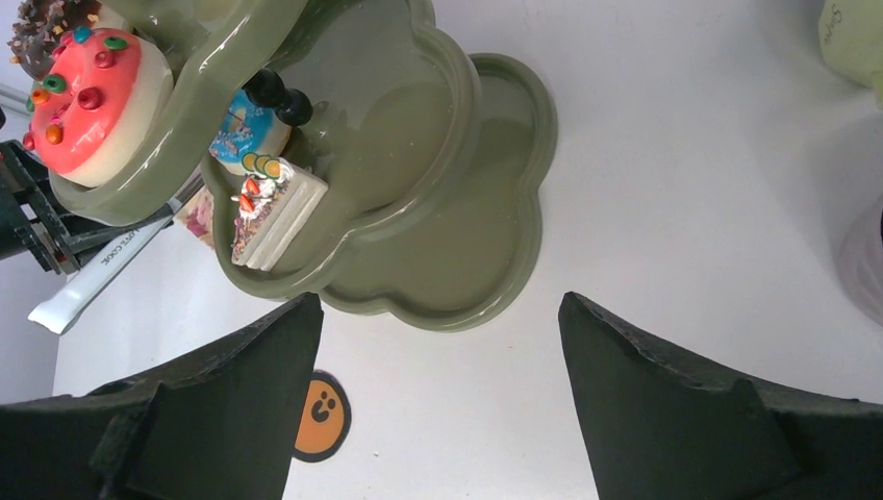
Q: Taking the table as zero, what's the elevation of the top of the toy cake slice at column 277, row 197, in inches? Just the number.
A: 6.8
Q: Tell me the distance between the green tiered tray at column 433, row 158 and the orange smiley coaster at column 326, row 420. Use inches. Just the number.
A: 11.2
